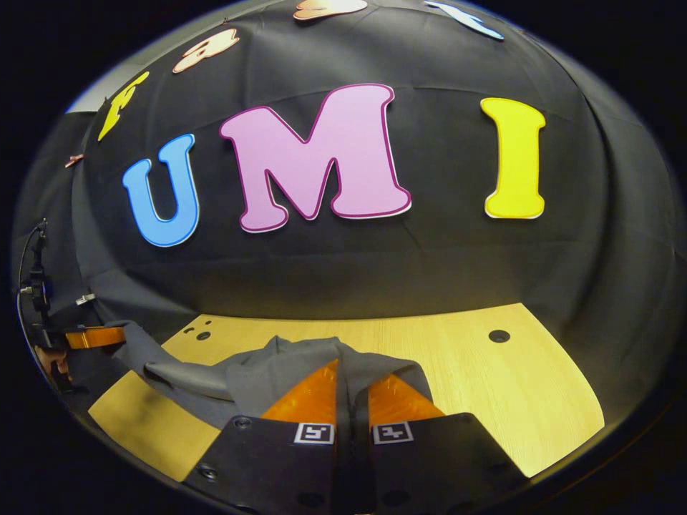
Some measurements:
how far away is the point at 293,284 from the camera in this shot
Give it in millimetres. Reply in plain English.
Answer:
About 559 millimetres from the camera.
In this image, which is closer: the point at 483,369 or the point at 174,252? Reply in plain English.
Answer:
Closer: the point at 483,369
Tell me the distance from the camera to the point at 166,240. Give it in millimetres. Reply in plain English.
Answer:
Looks like 494 millimetres.
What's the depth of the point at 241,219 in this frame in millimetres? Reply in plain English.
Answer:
It's 464 millimetres away.
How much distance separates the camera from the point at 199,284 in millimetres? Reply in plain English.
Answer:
It's 604 millimetres away.
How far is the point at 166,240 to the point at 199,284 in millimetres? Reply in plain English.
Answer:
Best guess: 189 millimetres.
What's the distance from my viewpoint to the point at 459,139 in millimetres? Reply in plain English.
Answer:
It's about 332 millimetres away.
